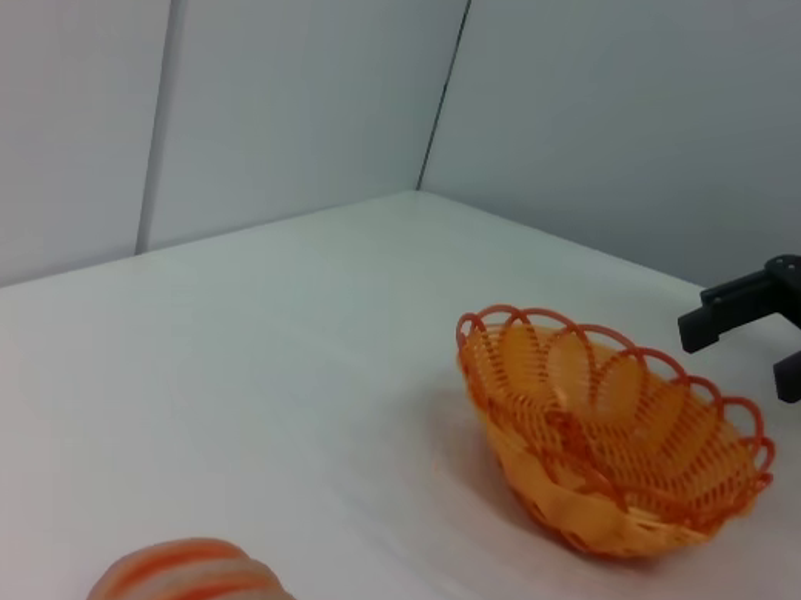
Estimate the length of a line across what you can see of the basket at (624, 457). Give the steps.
Physical span ≈ 12.4 cm
Edges: (460, 361), (736, 514)
Apparent span = √((736 - 460)² + (514 - 361)²) = 316 px
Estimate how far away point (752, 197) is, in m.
0.78
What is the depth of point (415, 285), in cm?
63.8
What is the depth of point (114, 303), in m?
0.51
